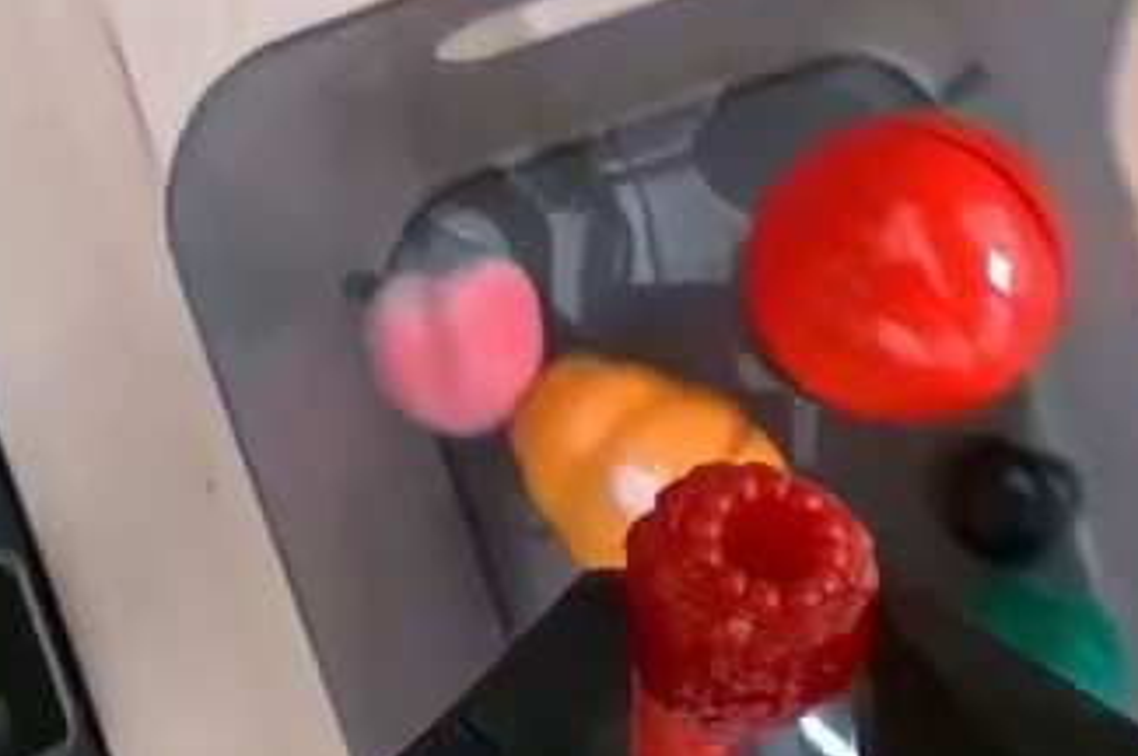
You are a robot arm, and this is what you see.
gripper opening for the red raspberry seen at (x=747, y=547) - 2.0 centimeters
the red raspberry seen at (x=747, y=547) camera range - 10.1 centimeters
